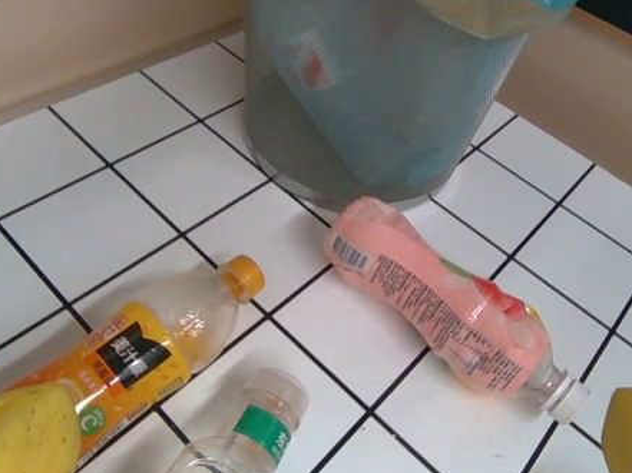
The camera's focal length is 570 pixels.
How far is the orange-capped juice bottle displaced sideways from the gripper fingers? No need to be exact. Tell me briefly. Should be 108 millimetres left.
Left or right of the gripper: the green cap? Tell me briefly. Left for the green cap.
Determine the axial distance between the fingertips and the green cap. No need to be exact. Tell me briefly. 160 millimetres in the pointing direction.
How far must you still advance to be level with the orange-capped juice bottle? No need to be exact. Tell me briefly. 186 millimetres in the pointing direction.
